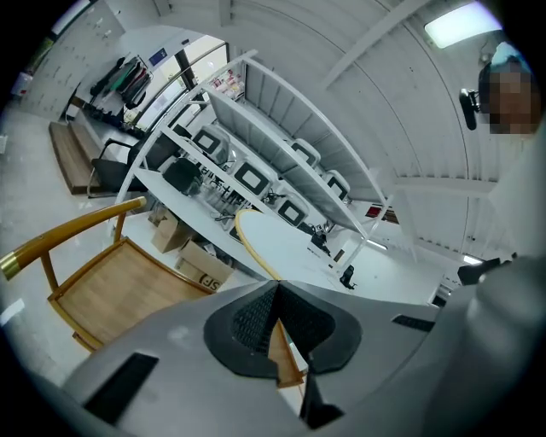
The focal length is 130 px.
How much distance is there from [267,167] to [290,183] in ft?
1.980

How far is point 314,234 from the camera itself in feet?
4.192

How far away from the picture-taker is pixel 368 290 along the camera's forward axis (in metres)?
3.552

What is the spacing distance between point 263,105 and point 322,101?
0.888 metres

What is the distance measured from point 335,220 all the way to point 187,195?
1.640 m

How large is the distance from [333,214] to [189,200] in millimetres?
1456

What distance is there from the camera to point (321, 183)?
919 mm

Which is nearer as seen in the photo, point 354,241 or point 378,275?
point 378,275

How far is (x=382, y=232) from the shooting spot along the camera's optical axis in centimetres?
382.0

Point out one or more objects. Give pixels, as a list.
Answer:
- chair seat [119,289]

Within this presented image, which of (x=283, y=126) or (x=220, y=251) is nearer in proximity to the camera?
(x=220, y=251)

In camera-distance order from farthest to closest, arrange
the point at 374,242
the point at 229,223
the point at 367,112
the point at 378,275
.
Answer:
1. the point at 374,242
2. the point at 378,275
3. the point at 367,112
4. the point at 229,223

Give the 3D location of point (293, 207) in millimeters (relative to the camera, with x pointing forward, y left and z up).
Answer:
(1104, -145, 92)

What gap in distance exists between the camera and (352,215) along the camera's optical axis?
3.411 ft

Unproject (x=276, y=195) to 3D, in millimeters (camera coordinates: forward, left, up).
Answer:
(1109, -6, 204)

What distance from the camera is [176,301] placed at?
26.5 cm

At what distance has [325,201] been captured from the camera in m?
1.225

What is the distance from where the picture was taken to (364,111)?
124.6 centimetres
